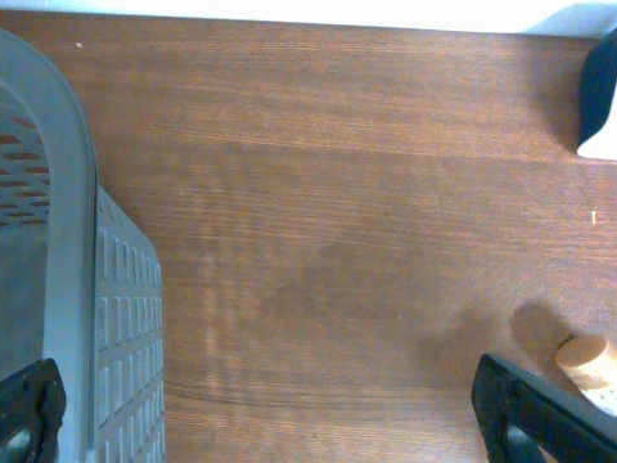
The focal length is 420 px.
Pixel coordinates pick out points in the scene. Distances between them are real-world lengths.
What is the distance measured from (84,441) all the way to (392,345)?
1.085 feet

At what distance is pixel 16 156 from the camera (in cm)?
26.3

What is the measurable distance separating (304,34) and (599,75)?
308 millimetres

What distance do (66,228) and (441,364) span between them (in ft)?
1.242

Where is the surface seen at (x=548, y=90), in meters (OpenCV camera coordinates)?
(0.264, -0.156, 0.484)

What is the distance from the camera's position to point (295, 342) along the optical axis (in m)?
0.420

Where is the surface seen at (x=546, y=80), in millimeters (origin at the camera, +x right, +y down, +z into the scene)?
(264, -168, 486)

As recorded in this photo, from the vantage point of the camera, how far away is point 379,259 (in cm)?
44.0

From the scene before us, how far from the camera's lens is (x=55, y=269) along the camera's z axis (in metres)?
0.152

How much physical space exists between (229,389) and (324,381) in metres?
0.095

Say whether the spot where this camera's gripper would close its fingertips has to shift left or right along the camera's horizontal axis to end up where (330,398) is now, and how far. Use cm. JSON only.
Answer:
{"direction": "right", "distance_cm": 3.1}

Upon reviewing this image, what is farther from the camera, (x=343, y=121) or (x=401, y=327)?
(x=343, y=121)

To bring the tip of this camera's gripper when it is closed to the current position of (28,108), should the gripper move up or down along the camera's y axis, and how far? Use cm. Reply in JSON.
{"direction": "up", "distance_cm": 8.4}

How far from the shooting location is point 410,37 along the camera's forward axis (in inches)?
19.05

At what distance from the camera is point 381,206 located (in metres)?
0.449

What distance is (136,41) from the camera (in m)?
0.461

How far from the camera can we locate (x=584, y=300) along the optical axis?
448mm

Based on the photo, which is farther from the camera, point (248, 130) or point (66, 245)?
point (248, 130)

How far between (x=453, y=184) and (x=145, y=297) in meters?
0.330

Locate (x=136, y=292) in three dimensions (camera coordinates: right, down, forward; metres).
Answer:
(-0.120, 0.043, 0.282)

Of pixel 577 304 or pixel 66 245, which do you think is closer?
pixel 66 245

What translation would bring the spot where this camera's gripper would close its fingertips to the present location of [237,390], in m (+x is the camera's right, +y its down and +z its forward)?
(-0.062, 0.123, 0.313)

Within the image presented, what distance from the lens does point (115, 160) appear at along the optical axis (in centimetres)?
43.7

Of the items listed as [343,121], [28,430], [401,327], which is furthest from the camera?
[343,121]

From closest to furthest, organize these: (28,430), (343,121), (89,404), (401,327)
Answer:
1. (28,430)
2. (89,404)
3. (401,327)
4. (343,121)

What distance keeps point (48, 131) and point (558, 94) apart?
20.17 inches

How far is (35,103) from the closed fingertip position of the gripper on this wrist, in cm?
14.8
